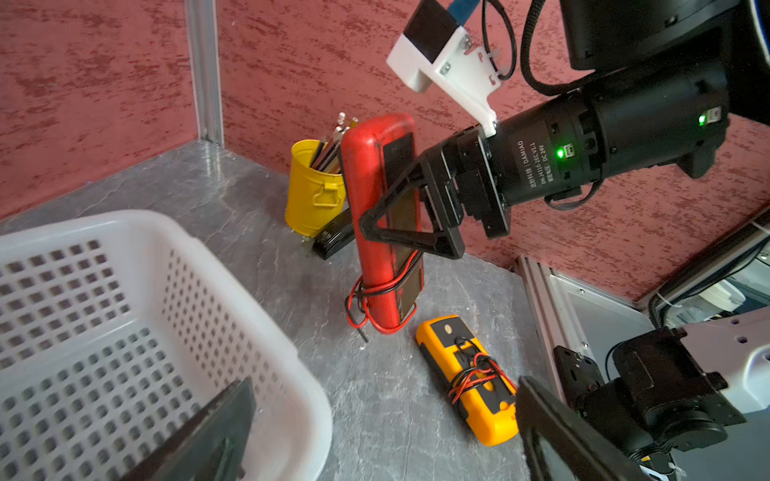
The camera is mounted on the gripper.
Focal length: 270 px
In this image, the basket at column 132, row 326 sits on the gripper's left.
Measured along the approach axis, the fingertips are short of the basket at column 132, row 326 by six inches.
